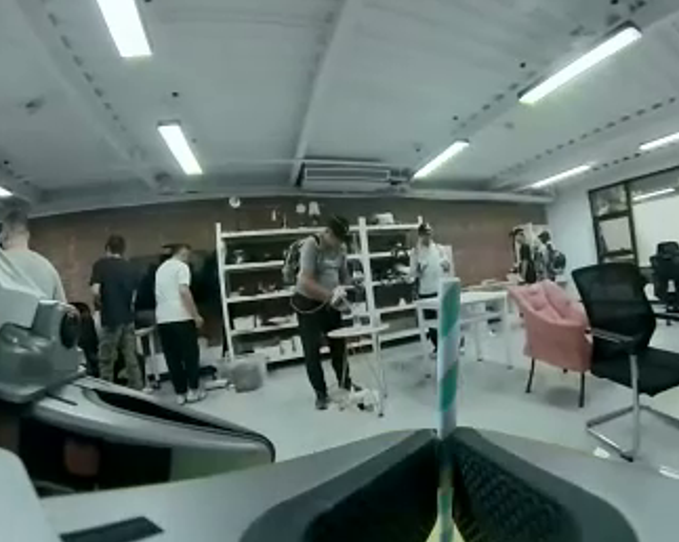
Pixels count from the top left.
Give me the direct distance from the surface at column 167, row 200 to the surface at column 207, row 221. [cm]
Taking depth into account, the surface at column 167, row 200 and the surface at column 207, row 221 are 68.0 centimetres apart.

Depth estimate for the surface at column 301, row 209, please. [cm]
The surface at column 301, row 209 has a depth from the camera of 461.6 centimetres.

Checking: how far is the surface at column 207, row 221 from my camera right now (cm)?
The surface at column 207, row 221 has a depth from the camera of 482.3 centimetres.

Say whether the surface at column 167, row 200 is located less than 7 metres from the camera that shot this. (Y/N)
Y

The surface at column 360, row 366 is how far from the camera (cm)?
The z-distance from the camera to the surface at column 360, row 366 is 384.9 centimetres.

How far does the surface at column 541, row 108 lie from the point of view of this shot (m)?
Along the camera's viewing axis, the surface at column 541, row 108 is 2.883 metres out.

